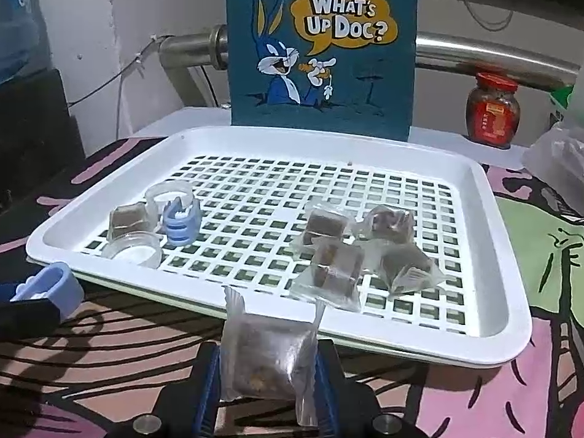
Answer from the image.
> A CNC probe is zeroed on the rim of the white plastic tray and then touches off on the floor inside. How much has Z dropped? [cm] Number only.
2.7
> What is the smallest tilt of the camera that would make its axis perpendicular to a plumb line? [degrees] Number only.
31
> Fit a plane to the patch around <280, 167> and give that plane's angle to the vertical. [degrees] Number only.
88
